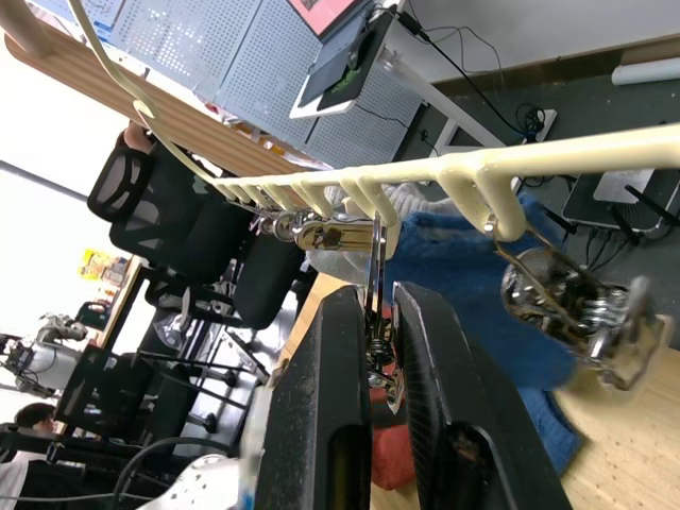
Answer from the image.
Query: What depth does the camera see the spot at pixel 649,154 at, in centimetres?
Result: Approx. 6.5cm
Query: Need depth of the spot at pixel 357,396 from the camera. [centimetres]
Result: Approx. 6.3cm
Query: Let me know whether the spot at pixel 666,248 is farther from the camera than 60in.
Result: No
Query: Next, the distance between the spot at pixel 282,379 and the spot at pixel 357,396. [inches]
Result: Approx. 0.7in
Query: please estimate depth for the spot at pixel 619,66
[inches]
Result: Approx. 46.6in
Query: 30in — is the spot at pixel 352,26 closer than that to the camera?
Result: No
